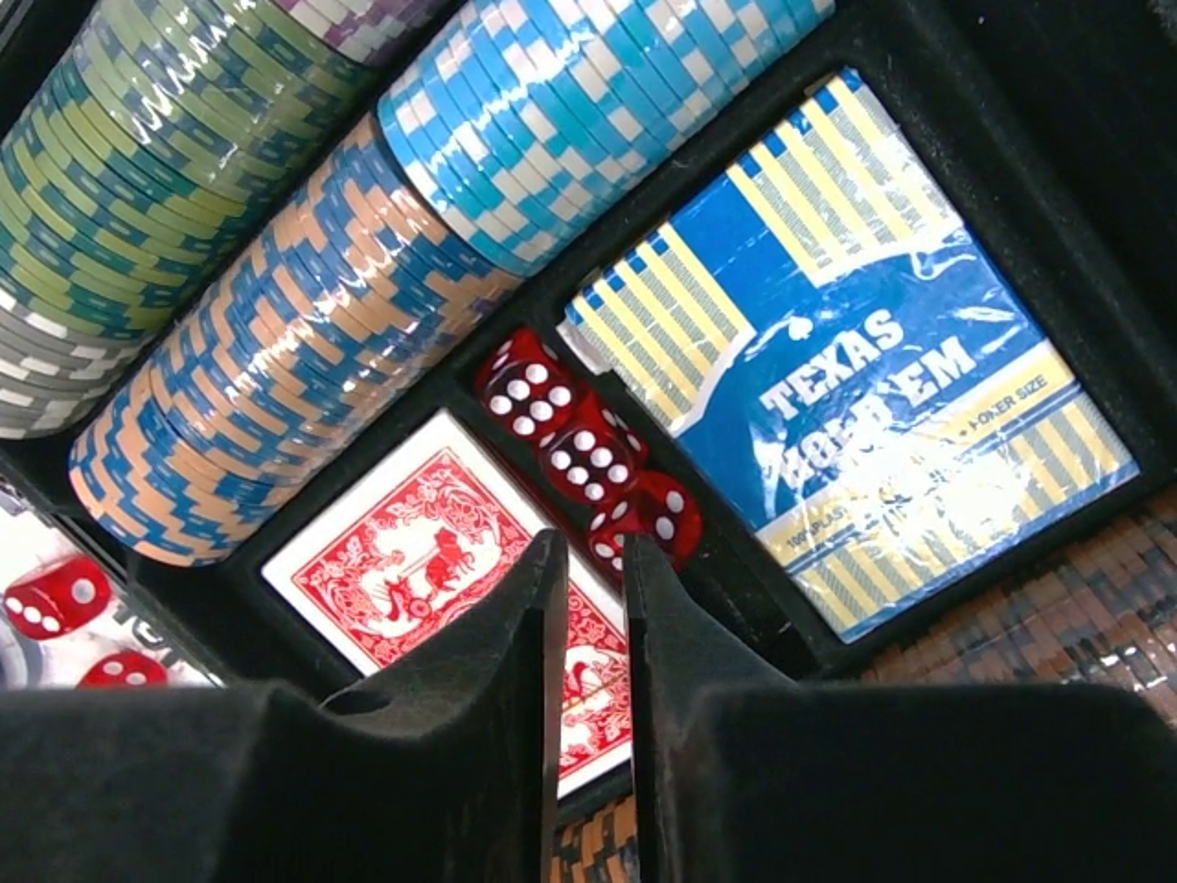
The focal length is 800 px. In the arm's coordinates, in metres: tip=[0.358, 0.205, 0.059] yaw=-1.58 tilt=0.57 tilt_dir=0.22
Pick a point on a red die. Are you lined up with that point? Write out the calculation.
Red die: pixel (57, 598)
Spot straight below the gripper: (613, 514)
Offset right in the picture ≈ -0.154 m
Offset up in the picture ≈ -0.039 m
Picture right, in the arm's axes = (cos(yaw), sin(yaw)) = (cos(-1.58), sin(-1.58)) = (-0.009, -1.000)
Picture up, in the arm's axes = (-sin(yaw), cos(yaw)) = (1.000, -0.009)
Move = offset right × picture right + offset up × picture up = -0.154 × (-0.009, -1.000) + (-0.039) × (1.000, -0.009) = (-0.038, 0.154) m
Target = tip + move = (0.358, 0.205) + (-0.038, 0.154) = (0.320, 0.359) m
Length of the move = √((-0.038)² + 0.154²) = 0.159 m
Lined up (within 0.02 m)? 0.159 ≥ 0.02, so no
